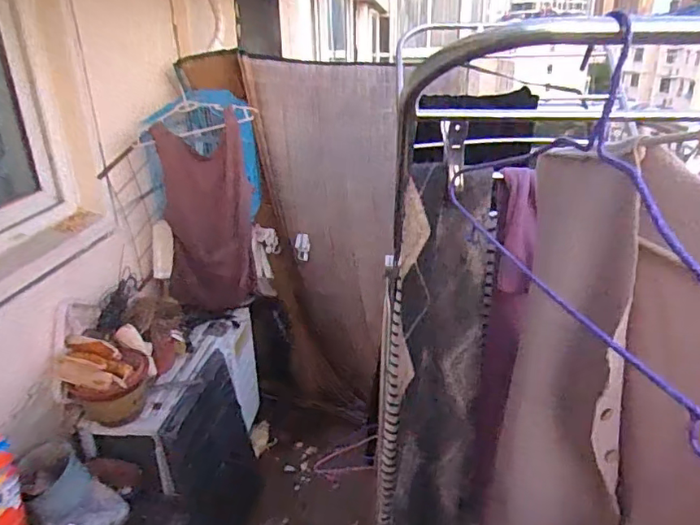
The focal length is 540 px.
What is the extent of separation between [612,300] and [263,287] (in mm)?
1788

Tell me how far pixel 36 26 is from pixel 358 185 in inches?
43.98

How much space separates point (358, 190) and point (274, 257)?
44.4 cm

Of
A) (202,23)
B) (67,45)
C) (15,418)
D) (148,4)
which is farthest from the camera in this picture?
(202,23)

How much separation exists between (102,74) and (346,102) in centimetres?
82.0

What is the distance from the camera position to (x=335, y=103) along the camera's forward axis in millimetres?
1957

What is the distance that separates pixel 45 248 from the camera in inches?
55.89

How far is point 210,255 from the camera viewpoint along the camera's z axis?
1.773m

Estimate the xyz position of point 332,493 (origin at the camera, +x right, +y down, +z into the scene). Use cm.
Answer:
(-5.6, 75.9, 175.8)

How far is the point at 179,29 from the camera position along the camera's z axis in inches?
77.79

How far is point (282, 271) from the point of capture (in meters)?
2.175

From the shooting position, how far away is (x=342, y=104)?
196.5 cm

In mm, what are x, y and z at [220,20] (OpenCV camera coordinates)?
(-483, -903, 2000)

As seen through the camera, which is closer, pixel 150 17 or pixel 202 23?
pixel 150 17

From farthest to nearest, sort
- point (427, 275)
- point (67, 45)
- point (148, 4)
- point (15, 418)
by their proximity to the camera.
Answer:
point (148, 4) → point (67, 45) → point (15, 418) → point (427, 275)

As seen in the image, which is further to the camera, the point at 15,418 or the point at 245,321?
the point at 245,321

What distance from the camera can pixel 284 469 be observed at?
1.969 meters

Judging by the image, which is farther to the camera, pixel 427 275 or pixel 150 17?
pixel 150 17

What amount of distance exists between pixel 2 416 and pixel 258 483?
832mm

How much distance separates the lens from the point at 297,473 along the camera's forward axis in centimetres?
199.2

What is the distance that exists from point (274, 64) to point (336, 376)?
1.214 metres

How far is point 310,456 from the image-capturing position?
6.762 ft

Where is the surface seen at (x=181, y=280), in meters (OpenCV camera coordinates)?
(-0.560, 0.061, 1.784)
